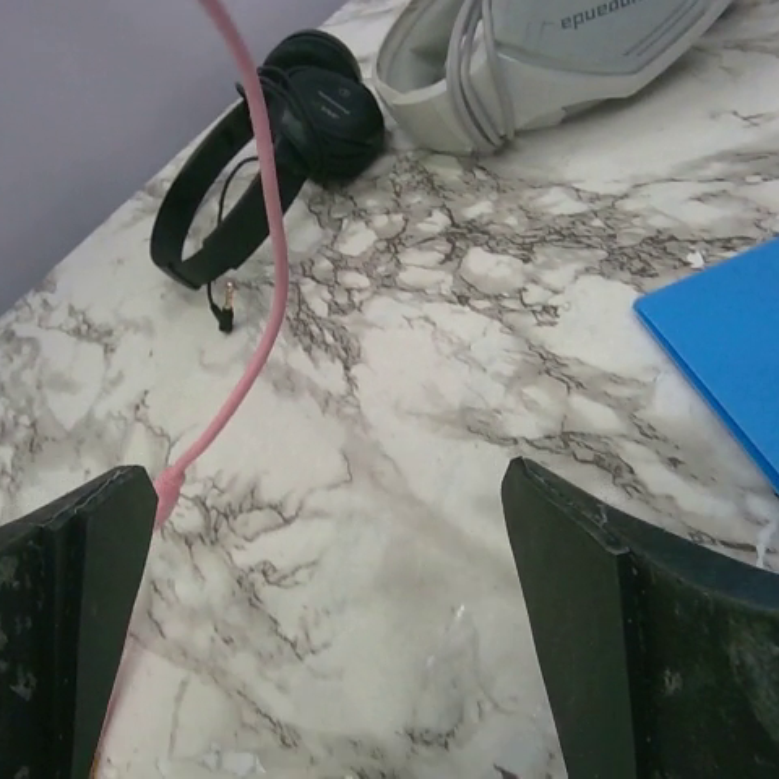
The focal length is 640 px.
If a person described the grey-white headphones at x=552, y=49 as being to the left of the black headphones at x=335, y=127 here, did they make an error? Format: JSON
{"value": "yes"}
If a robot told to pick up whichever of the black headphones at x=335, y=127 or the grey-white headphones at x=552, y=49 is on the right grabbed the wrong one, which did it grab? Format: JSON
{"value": "the black headphones"}
